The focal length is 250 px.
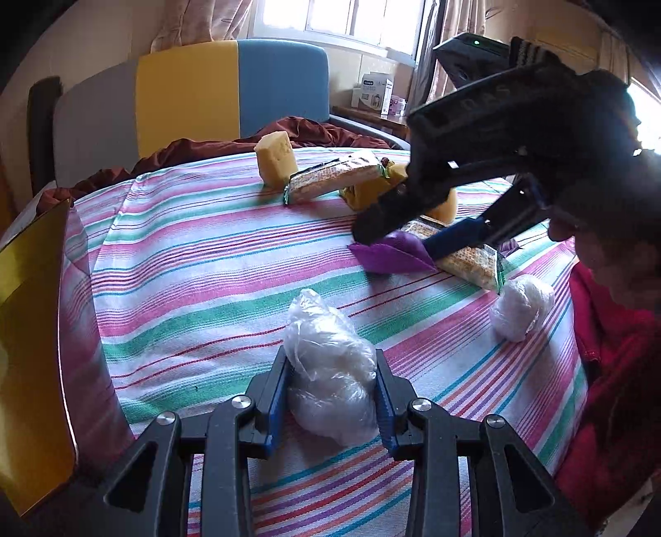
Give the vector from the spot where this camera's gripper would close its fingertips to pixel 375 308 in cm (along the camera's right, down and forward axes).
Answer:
(3.0, -2.2, 2.9)

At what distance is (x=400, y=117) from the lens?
44.04 inches

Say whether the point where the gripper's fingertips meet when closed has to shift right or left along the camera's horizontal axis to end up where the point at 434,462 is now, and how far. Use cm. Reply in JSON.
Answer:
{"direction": "right", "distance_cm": 2.7}

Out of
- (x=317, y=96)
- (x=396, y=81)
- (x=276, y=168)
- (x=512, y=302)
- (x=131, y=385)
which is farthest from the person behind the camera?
(x=396, y=81)

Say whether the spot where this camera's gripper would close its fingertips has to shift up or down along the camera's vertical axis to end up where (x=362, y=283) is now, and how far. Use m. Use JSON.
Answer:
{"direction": "up", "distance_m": 0.038}

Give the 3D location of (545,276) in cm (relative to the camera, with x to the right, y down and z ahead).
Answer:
(26.9, -1.6, 22.7)

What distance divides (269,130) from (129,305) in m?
0.540

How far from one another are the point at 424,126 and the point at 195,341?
5.77 inches

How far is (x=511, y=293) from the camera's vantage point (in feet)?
0.458

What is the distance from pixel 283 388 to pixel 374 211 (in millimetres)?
93

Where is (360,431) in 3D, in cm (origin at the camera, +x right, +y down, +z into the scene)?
(1.3, 5.7, 9.0)

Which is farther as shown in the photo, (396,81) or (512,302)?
(396,81)

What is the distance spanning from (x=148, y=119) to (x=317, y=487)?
996mm

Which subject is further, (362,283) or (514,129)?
(362,283)

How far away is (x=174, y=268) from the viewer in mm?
162

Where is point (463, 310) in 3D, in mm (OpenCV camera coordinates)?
(100, 16, 167)

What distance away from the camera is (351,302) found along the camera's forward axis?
6.33 inches

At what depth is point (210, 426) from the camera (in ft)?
0.201

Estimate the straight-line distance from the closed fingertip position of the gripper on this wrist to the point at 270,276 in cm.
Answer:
6.9

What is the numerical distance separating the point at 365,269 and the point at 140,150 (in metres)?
0.905

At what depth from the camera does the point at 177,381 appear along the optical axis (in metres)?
0.105

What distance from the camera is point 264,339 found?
132mm

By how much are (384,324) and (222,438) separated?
4.51 inches

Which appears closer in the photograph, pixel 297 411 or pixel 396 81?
pixel 297 411

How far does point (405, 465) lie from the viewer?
0.089 metres

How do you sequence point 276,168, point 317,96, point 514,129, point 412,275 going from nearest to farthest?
point 514,129, point 412,275, point 276,168, point 317,96

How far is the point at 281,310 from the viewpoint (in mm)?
148
